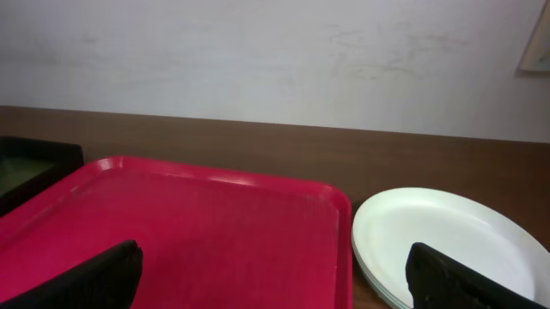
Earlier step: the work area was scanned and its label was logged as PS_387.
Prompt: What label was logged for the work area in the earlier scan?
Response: The logged label was PS_387.

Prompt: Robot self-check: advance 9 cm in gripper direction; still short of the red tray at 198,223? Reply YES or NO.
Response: YES

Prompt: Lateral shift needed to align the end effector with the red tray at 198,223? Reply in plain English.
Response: From here, 9.4 cm to the left.

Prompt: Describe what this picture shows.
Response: Two dark gripper fingers reach in over a brown surface holding an empty red tray, a white plate and a dark container, with a pale wall behind.

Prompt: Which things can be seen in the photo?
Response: A red tray, a white plate, part of a dark box-like container, a brown table, a pale wall and two dark gripper fingers are in view.

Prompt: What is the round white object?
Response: It is a plate.

